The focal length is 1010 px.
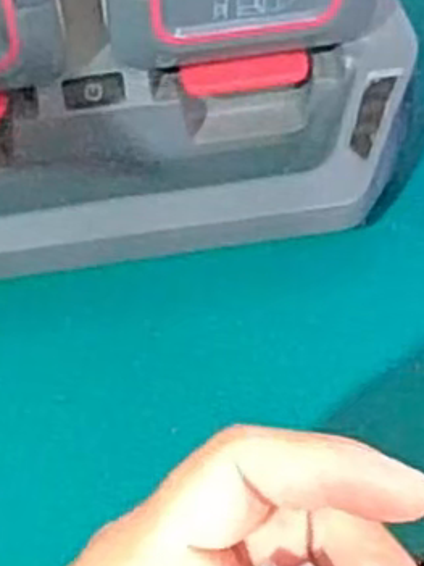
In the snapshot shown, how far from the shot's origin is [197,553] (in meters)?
0.21

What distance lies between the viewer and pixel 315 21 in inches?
16.67

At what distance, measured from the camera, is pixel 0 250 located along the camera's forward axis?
0.43m

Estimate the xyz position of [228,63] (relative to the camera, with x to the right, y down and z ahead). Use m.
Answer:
(0.007, -0.095, 0.444)

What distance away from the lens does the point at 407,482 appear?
0.672ft

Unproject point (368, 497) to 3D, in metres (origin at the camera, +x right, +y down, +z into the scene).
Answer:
(0.032, 0.043, 0.206)

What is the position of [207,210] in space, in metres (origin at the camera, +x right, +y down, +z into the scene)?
(-0.002, -0.032, 0.442)

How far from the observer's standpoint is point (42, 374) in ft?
1.51

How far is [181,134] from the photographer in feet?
1.50

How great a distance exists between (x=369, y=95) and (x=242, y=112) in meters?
0.06

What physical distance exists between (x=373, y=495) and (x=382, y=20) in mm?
297

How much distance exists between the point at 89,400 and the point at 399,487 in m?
0.27

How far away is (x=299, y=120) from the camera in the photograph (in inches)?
18.44

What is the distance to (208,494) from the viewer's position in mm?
208

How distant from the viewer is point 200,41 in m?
0.42
